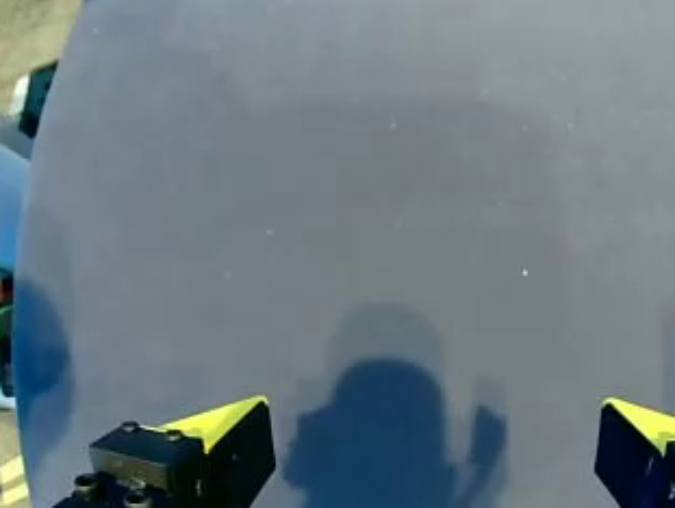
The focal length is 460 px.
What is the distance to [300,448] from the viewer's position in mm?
269

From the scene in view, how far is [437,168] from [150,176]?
20.7 centimetres

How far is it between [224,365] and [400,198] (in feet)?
0.515

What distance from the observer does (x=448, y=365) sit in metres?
0.267

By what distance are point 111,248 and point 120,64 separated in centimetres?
16.3

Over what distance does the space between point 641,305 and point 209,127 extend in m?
0.330

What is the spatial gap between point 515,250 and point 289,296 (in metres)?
0.146

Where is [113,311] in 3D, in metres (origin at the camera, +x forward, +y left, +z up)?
(0.301, 0.164, -0.041)

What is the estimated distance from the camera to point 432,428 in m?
0.261

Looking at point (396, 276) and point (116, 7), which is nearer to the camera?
point (396, 276)

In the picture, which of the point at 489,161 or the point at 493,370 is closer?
the point at 493,370

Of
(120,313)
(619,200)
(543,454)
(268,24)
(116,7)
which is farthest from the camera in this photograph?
(116,7)

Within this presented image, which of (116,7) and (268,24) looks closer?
(268,24)

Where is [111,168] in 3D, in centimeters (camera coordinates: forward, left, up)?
(32.4, 18.0, 6.4)

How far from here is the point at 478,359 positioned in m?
0.265

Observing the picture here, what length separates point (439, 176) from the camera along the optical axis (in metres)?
0.291

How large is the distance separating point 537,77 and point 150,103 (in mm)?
300

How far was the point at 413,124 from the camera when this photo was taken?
300mm

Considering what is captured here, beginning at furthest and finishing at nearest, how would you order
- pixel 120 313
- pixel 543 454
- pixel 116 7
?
pixel 116 7
pixel 120 313
pixel 543 454

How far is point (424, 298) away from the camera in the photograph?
277 millimetres

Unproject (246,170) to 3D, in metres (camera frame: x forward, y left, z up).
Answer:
(0.308, 0.064, 0.056)

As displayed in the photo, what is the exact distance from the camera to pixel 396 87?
1.008 feet

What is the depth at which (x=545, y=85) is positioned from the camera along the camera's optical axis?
294 millimetres
